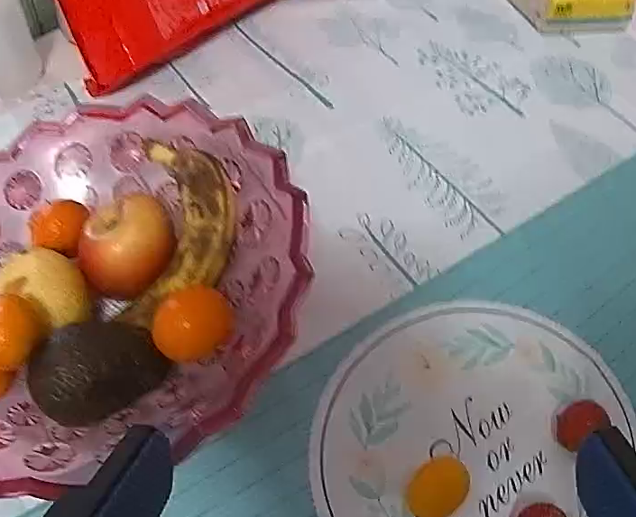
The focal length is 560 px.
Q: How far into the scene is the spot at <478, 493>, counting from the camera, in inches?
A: 11.1 inches
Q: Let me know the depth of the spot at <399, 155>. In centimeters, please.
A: 43.0 centimeters
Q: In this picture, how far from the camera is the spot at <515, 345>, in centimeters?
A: 33.4 centimeters
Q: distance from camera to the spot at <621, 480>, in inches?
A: 3.3 inches
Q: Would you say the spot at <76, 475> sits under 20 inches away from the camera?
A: yes
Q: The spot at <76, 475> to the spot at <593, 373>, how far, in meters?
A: 0.307 meters
